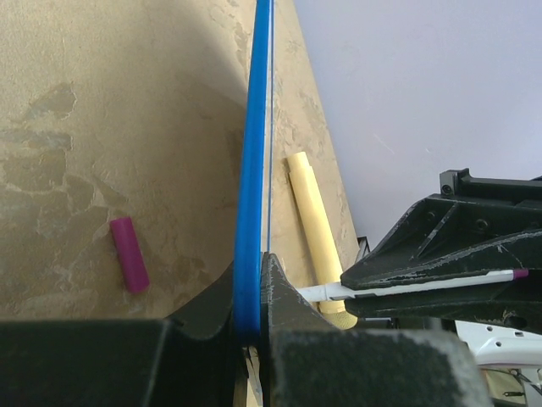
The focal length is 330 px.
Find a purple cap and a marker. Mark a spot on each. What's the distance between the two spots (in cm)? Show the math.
Purple cap: pixel (136, 277), depth ≈ 18.2 cm
Marker: pixel (332, 292), depth ≈ 18.1 cm
Offset in the image plane ≈ 10.8 cm
Depth offset = 18.2 − 18.1 = 0.1 cm
Distance = √(offset in the image plane² + depth offset²) = √(10.8² + 0.1²) = 10.8 cm
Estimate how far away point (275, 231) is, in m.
0.36
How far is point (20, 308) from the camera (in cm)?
13.6
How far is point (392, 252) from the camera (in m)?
0.19
